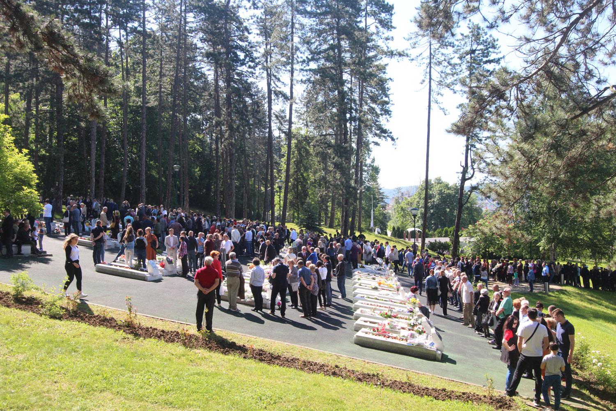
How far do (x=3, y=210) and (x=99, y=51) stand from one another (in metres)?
18.8

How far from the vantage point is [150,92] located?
3394 centimetres

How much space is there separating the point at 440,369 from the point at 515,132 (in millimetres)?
5960

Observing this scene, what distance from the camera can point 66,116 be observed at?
93.9 feet

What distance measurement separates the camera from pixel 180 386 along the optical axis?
6.09m

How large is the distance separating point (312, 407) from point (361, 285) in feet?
38.3

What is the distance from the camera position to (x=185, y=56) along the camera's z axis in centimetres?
3119

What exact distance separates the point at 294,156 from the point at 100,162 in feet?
51.3

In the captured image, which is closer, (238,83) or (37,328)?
(37,328)

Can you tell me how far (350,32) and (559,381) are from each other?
89.3 feet

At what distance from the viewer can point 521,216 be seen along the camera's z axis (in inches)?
593

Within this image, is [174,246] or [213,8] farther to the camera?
[213,8]

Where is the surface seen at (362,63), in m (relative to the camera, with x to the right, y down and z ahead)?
(3.86, -10.09, 29.39)

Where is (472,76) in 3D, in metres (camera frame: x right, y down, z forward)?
(5.32, -4.15, 13.38)

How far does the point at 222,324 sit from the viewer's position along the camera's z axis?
998 centimetres

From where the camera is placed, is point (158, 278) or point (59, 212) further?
point (59, 212)

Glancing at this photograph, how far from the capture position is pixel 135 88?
38.7 m

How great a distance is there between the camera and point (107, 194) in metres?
36.3

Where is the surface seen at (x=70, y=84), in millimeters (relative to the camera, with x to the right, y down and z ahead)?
(-4855, -2476, 8484)

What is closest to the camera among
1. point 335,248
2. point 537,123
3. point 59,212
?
point 537,123

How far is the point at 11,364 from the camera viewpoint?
6094mm

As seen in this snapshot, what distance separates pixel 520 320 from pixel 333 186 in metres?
22.3

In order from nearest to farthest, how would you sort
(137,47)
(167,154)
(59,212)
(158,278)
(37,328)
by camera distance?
1. (37,328)
2. (158,278)
3. (59,212)
4. (137,47)
5. (167,154)
